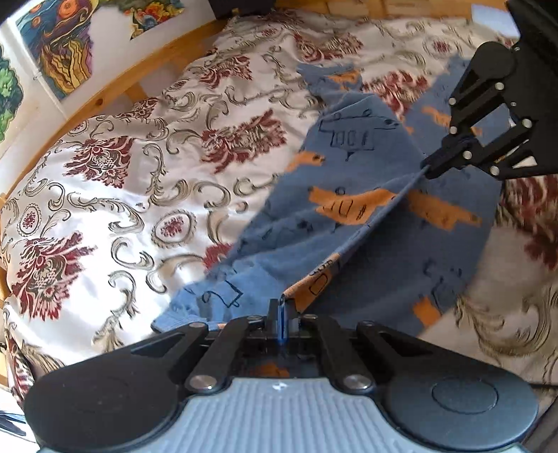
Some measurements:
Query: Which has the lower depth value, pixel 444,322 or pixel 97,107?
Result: pixel 444,322
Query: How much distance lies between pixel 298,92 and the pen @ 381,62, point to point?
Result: The camera can't see the pen from here.
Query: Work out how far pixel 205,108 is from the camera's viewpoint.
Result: about 18.8 inches
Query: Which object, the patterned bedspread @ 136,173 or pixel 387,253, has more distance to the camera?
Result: the patterned bedspread @ 136,173
